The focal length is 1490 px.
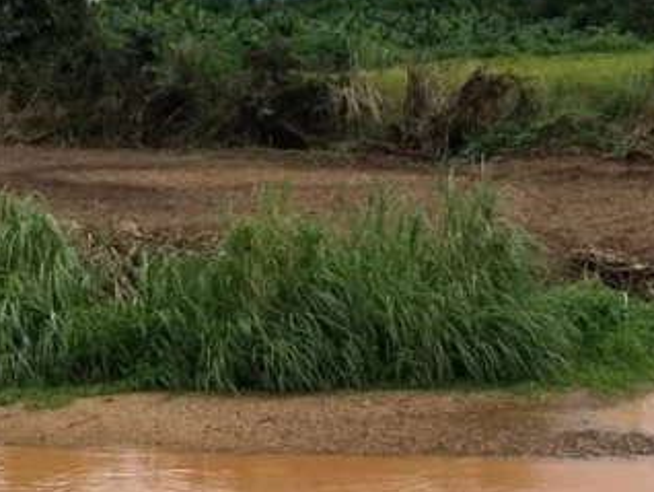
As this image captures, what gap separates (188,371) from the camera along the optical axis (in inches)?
391

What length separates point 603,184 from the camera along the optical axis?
14.5 metres

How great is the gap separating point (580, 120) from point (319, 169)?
2878 mm

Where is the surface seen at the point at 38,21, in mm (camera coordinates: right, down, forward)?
(-3844, -2979, 19764)

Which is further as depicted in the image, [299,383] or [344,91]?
[344,91]

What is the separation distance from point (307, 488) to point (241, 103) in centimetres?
1056

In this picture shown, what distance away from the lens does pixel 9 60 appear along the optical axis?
65.1 ft

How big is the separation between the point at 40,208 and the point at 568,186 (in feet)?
18.0

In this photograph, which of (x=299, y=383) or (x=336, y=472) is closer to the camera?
(x=336, y=472)

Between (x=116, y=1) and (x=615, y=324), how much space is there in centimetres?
1665

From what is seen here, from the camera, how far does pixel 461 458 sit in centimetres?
840

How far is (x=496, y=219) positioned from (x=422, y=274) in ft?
2.35

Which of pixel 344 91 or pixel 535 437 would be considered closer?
pixel 535 437

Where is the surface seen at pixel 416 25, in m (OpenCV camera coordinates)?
(1.58, -3.90, 26.74)

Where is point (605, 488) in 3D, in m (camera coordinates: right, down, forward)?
(1.44, 1.26, 7.72)

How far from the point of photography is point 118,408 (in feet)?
31.2

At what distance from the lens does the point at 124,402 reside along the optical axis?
9.64 metres

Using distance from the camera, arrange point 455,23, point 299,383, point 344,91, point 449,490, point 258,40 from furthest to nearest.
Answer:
point 455,23, point 258,40, point 344,91, point 299,383, point 449,490

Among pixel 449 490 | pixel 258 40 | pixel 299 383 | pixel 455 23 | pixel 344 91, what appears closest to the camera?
pixel 449 490

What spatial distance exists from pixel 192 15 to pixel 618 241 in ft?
44.2

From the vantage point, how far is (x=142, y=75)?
63.0ft

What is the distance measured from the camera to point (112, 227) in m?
11.6

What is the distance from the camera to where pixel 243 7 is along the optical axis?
2797 centimetres
